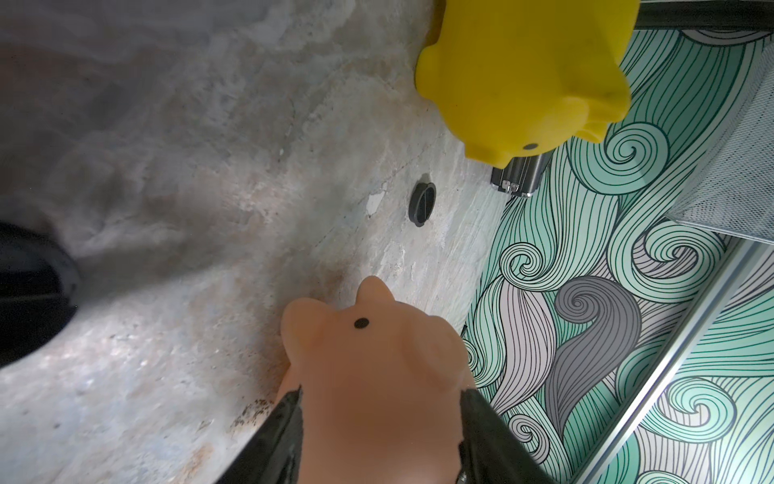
the yellow piggy bank seen at (520, 74) left or right of hand = Right
up/down move to align with the yellow piggy bank seen at (520, 74) (tool frame) = 9.9 cm up
